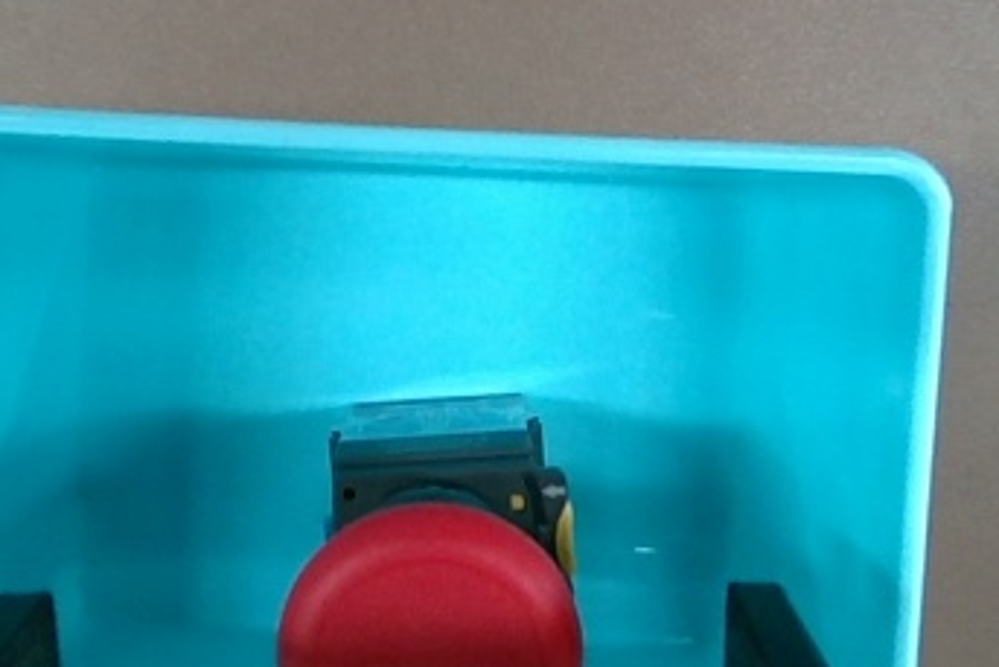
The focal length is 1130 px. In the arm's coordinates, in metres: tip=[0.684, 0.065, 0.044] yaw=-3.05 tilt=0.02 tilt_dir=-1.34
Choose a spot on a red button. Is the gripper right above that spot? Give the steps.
Red button: at (432, 665)
Going straight down, the gripper lands at: (398, 614)
Gap right in the image: about 0.006 m
Gap up in the image: about 0.004 m
Image right, in the arm's axes = (cos(yaw), sin(yaw)) = (cos(-3.05), sin(-3.05)) = (-0.996, -0.091)
Image up, in the arm's axes = (-sin(yaw), cos(yaw)) = (0.091, -0.996)
Move = gap right * image right + gap up * image up = 0.006 * (-0.996, -0.091) + 0.004 * (0.091, -0.996) = (-0.006, -0.005) m
Target = tip + move = (0.684, 0.065) + (-0.006, -0.005) = (0.678, 0.060) m
Distance to move = sqrt((-0.006)^2 + (-0.005)^2) = 0.008 m
Lined up (within 0.02 m)? 0.008 < 0.02, so yes
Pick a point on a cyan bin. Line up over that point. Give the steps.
Cyan bin: at (400, 144)
Going straight down, the gripper lands at: (398, 614)
Gap right in the image: about 0.003 m
Gap up in the image: about 0.068 m
Image right, in the arm's axes = (cos(yaw), sin(yaw)) = (cos(-3.05), sin(-3.05)) = (-0.996, -0.091)
Image up, in the arm's axes = (-sin(yaw), cos(yaw)) = (0.091, -0.996)
Move = gap right * image right + gap up * image up = 0.003 * (-0.996, -0.091) + 0.068 * (0.091, -0.996) = (0.003, -0.068) m
Target = tip + move = (0.684, 0.065) + (0.003, -0.068) = (0.687, -0.003) m
Distance to move = sqrt(0.003^2 + (-0.068)^2) = 0.068 m
Already lined up (within 0.02 m)? 0.068 >= 0.02, so no
